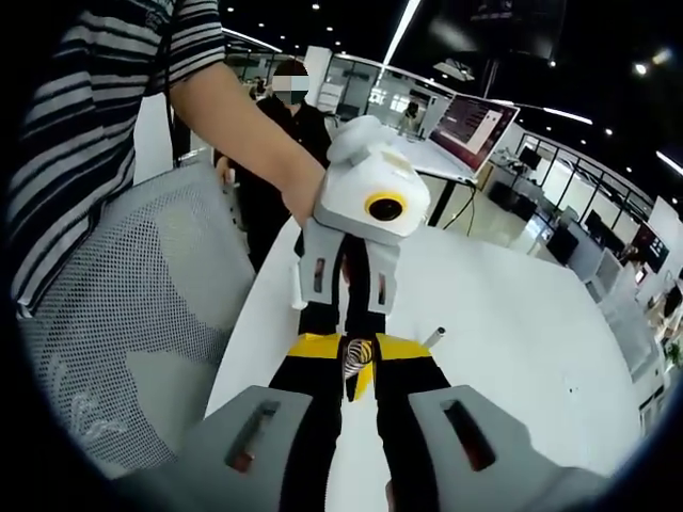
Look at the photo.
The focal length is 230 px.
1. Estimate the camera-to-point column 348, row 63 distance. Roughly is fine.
3.94m
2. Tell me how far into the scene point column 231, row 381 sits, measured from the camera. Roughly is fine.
0.18m
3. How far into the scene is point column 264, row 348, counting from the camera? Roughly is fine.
0.23m
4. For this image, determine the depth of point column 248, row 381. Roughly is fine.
0.19m
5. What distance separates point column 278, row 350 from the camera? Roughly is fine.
0.23m
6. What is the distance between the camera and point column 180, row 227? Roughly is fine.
0.18m
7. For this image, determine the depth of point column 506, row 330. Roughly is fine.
0.36m
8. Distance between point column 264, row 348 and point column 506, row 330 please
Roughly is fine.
0.44m
